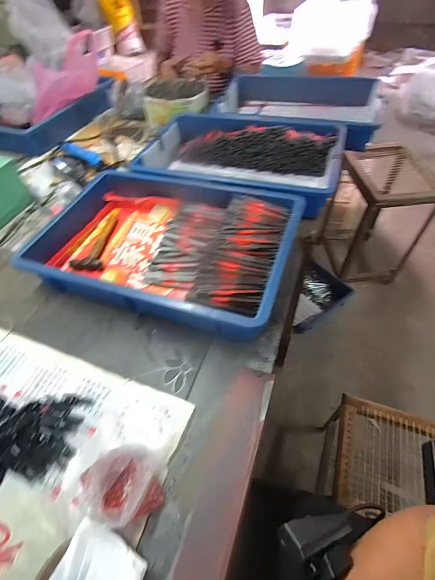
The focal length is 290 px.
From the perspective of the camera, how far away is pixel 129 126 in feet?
3.039

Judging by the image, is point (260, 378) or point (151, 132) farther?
point (151, 132)

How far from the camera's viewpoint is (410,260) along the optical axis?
3.773 feet

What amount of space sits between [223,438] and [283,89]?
1.161 meters

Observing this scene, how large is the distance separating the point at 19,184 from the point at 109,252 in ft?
1.082

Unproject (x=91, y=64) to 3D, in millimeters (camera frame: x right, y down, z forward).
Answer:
(-361, -645, 841)

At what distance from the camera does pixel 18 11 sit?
2.809 feet

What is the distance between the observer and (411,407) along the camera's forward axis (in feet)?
3.321

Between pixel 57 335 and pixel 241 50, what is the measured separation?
1182 mm

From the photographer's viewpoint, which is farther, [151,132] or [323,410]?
[323,410]

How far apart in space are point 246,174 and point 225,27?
0.749m

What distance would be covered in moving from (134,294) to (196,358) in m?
0.132

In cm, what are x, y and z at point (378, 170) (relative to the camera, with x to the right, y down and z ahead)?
(64.6, -48.0, 117.7)

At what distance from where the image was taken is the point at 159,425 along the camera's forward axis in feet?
1.227

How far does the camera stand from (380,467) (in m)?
0.615

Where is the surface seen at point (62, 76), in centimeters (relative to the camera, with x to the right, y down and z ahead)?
(-43.2, -59.6, 82.0)

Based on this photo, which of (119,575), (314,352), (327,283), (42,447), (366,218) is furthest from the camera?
(327,283)

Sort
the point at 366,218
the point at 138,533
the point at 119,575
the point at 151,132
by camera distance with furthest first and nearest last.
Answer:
the point at 366,218
the point at 151,132
the point at 138,533
the point at 119,575

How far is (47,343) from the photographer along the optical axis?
18.48 inches

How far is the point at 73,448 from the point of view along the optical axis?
36.9 centimetres

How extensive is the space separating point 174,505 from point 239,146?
2.288 feet

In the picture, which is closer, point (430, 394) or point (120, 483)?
point (120, 483)

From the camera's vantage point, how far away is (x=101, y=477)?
0.325m
